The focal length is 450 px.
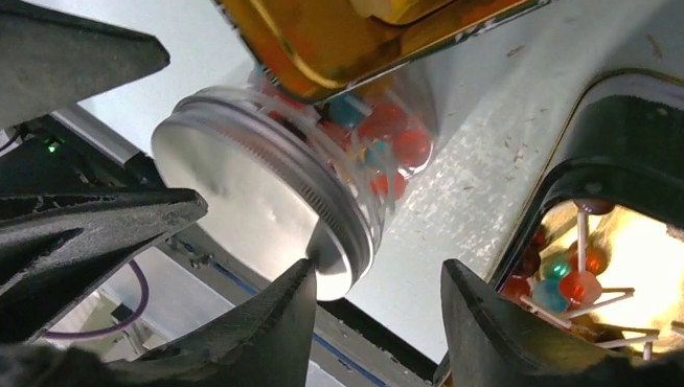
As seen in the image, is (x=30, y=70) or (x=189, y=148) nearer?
(x=189, y=148)

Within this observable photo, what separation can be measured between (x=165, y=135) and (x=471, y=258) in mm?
143

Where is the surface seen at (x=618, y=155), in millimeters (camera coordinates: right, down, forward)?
(60, -8, 92)

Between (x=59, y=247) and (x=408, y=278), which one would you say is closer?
(x=59, y=247)

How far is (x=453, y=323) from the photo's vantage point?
114 mm

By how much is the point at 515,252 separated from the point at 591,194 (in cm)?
3.3

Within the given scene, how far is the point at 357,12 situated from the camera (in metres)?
0.145

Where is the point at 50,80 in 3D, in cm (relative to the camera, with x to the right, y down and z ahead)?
(-10.8, -4.2, 17.8)

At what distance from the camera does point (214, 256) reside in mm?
389

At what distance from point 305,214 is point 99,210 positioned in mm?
58

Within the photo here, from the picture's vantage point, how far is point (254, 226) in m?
0.152

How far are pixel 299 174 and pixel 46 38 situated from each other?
109mm

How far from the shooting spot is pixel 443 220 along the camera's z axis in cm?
20.4

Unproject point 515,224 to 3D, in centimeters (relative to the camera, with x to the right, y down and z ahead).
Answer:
(7.2, 1.3, 18.1)

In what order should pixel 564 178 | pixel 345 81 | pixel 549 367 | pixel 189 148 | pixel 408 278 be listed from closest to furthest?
pixel 549 367 < pixel 564 178 < pixel 345 81 < pixel 189 148 < pixel 408 278

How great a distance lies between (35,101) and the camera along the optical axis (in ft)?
0.602

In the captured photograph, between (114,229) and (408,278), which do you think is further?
(408,278)

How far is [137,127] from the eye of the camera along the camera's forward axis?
31.4 centimetres

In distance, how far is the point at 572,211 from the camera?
0.510ft

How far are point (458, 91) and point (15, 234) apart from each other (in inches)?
5.46

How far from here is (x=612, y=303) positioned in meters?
0.171

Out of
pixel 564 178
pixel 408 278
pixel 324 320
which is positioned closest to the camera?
pixel 564 178
